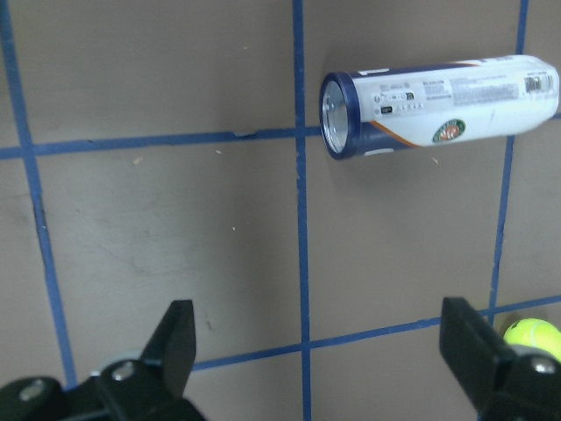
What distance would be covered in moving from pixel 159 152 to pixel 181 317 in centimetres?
26.8

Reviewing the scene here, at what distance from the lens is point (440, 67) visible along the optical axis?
352 millimetres

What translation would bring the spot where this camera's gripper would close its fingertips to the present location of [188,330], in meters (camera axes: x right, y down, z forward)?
(-0.045, 0.002, -0.022)

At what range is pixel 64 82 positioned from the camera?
0.339m

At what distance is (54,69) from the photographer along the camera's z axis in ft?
1.098

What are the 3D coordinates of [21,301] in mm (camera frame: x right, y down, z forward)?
(-244, 84, 374)

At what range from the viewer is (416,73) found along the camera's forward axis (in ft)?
1.118

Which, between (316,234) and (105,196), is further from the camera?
(316,234)

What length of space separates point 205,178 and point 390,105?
0.178m

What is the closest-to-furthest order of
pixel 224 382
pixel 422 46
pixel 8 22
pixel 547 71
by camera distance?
pixel 8 22 < pixel 547 71 < pixel 422 46 < pixel 224 382

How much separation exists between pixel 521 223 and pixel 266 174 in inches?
12.43

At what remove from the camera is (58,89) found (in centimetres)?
33.9

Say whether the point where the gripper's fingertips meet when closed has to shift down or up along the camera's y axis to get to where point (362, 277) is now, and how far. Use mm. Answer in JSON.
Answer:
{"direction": "down", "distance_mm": 37}

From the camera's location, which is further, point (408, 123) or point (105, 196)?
point (105, 196)

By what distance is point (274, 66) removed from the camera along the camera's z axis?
14.75 inches

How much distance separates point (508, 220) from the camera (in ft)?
1.576

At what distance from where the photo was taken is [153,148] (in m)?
0.368

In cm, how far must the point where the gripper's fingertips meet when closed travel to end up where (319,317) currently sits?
30.5

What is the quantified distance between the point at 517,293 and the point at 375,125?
329 mm

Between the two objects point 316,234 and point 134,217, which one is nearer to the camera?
point 134,217

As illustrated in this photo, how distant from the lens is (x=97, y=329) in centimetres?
39.7

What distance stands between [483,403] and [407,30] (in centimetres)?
37.0

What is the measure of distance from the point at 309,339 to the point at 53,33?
0.380 m

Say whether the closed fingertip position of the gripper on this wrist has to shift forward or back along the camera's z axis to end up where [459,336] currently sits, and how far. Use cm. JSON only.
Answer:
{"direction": "back", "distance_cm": 3.2}

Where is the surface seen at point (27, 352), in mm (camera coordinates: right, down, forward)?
(-246, 136, 386)

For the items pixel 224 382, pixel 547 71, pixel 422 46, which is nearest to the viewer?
pixel 547 71

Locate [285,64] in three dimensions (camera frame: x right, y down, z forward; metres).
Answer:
(-0.002, -0.133, 0.376)
